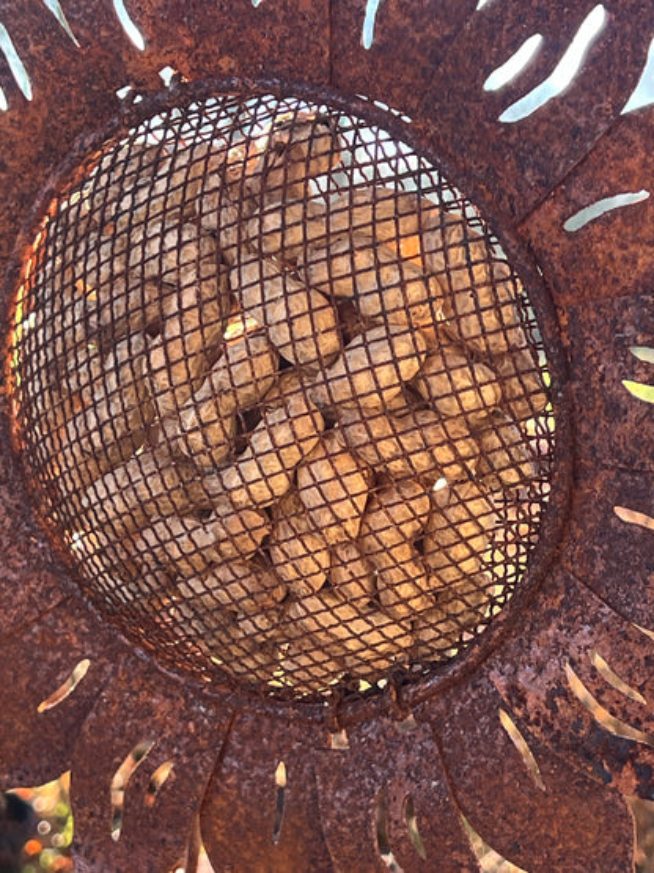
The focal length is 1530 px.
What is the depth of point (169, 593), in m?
0.468
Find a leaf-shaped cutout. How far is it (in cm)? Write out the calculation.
Location: (560, 69)
Edges: (513, 123), (606, 10)
Apparent span = sqrt((606 - 513)^2 + (123 - 10)^2) = 146 px
Physical span: about 3.8 cm
Distance from the camera = focal length * physical span / apparent span = 1530 * 3.8 / 146 = 39.8 cm
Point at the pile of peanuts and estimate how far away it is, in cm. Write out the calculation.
Location: (279, 403)
Edges: (146, 143), (406, 663)
Apparent span = sqrt((406 - 146)^2 + (663 - 143)^2) = 581 px
Physical span: about 16.7 cm
Distance from the camera = focal length * physical span / apparent span = 1530 * 16.7 / 581 = 44.0 cm
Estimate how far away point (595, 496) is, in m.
0.409
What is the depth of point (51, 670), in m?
0.476
